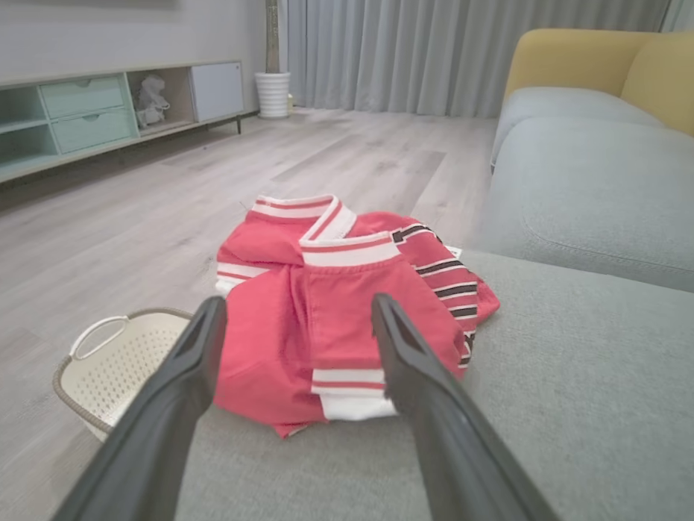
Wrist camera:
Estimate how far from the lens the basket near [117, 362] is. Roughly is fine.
620 millimetres.

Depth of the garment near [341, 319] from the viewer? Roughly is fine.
221 millimetres.

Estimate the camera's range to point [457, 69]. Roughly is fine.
3434 millimetres.

